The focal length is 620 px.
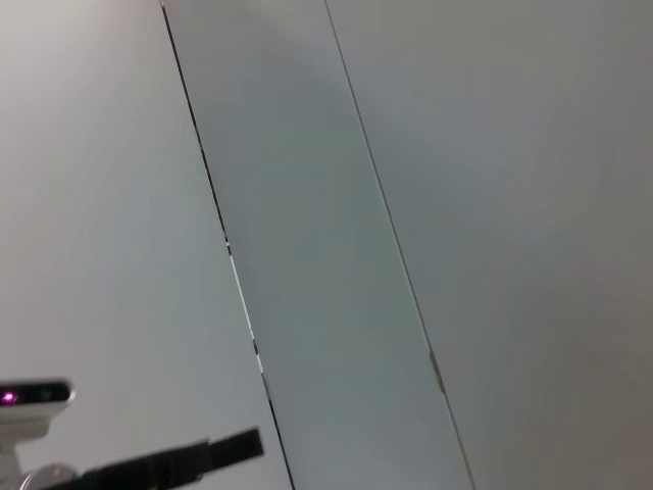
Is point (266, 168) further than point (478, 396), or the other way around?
point (266, 168)

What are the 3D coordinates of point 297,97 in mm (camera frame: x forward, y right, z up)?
(796, -46, 192)

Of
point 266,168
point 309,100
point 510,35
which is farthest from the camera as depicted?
point 266,168

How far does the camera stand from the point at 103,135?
954 millimetres

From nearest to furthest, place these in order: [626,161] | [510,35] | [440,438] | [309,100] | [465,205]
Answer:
[626,161] → [510,35] → [465,205] → [440,438] → [309,100]

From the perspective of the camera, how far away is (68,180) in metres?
0.91

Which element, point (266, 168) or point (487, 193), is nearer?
point (487, 193)

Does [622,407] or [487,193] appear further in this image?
[487,193]

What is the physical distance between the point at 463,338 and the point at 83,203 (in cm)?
59.3

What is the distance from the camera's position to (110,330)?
0.89m

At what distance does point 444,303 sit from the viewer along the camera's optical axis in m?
0.65

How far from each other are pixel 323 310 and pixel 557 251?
370 millimetres

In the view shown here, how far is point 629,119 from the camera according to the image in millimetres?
472

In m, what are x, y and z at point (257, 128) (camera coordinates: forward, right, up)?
(0.886, -0.109, 0.170)

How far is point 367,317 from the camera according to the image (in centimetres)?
75.4

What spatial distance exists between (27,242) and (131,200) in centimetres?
15.8

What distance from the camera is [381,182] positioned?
2.281 ft

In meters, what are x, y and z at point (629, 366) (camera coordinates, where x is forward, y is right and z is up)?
(0.500, 0.237, -0.097)

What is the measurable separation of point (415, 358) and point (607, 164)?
30.9 centimetres

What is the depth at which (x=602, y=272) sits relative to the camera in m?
0.50

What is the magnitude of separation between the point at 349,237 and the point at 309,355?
21.1cm

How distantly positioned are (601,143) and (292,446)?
668 millimetres

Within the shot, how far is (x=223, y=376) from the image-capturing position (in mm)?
961
